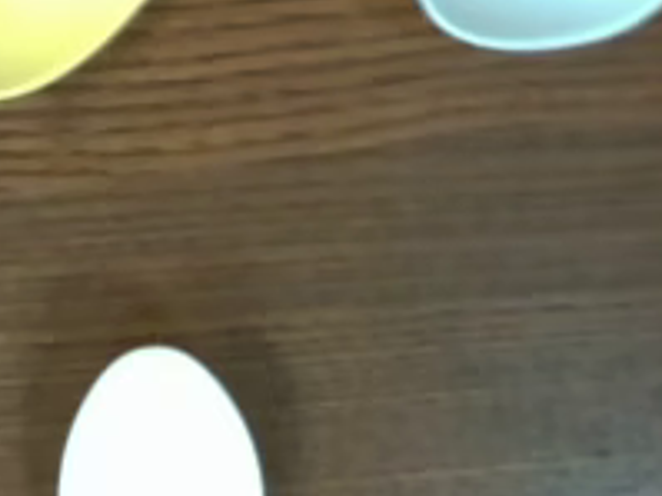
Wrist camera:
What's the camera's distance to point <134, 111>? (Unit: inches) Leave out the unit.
7.4
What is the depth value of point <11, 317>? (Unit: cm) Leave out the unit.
19.0
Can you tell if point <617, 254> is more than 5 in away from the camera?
yes
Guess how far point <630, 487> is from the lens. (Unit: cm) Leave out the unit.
22.4
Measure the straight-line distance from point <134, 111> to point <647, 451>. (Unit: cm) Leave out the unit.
12.2
